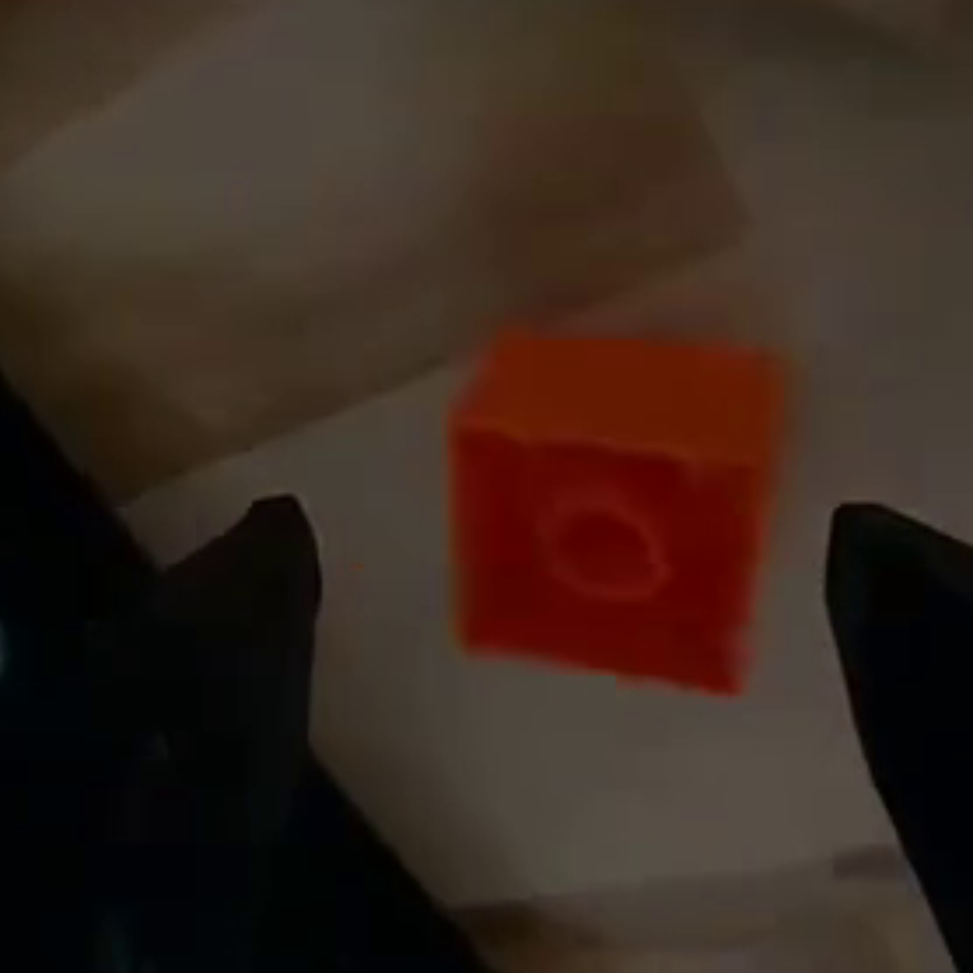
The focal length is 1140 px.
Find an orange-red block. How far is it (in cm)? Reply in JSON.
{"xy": [621, 509], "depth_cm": 11.1}
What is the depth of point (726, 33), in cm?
10.9
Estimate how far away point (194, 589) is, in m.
0.083
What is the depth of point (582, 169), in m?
0.120
